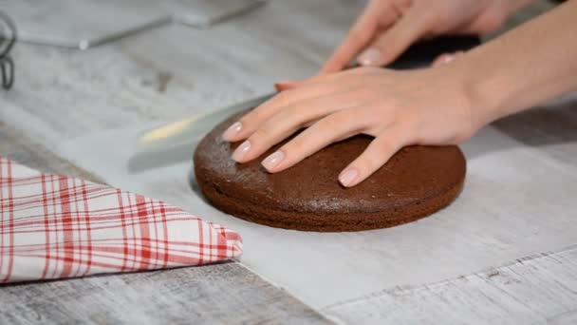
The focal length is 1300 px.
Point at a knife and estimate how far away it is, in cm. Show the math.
Location: (196, 127)
Endpoints: (128, 162), (475, 36)
Size in pixels = √((475 - 128)² + (162 - 36)²) = 369 px
Physical size ≈ 27.9 cm
Distance from the camera = focal length · physical size / size in pixels = 1300 · 27.9 / 369 = 98.3 cm
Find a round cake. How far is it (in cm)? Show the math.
Location: (323, 189)
Endpoints: (197, 183), (461, 187)
Size in pixels = √((461 - 197)² + (187 - 183)²) = 264 px
Physical size ≈ 17.9 cm
Distance from the camera = focal length · physical size / size in pixels = 1300 · 17.9 / 264 = 88.1 cm
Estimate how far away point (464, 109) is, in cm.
93.2
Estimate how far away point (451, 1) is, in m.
1.09
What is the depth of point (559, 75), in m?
0.95
